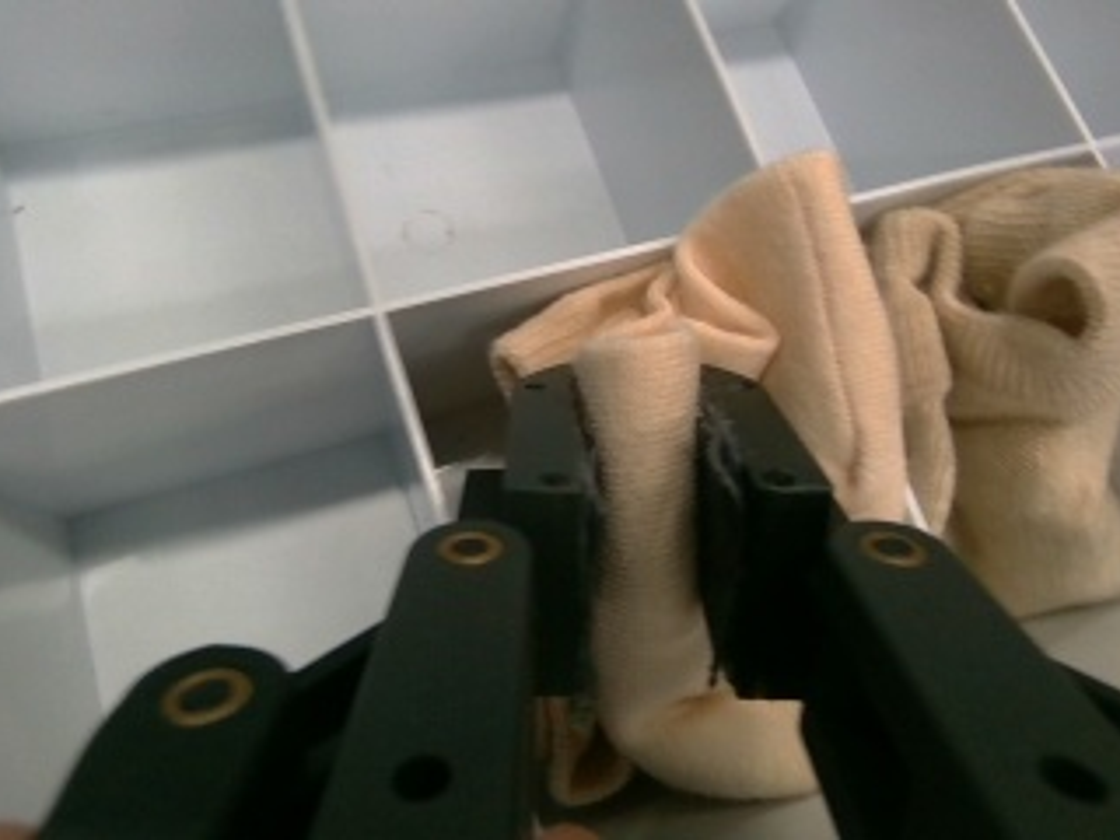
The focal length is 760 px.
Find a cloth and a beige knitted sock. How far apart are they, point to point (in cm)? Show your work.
Cloth: pixel (761, 302), depth ≈ 10.1 cm
Beige knitted sock: pixel (1037, 316), depth ≈ 10.7 cm
Difference across the image ≈ 4.1 cm
Depth difference = 10.7 - 10.1 = 0.6 cm
Straight-line distance = sqrt(difference across the image^2 + depth difference^2) = sqrt(4.1^2 + 0.6^2) = 4.1 cm
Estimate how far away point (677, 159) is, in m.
0.138
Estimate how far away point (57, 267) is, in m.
0.149
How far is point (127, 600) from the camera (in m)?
0.133
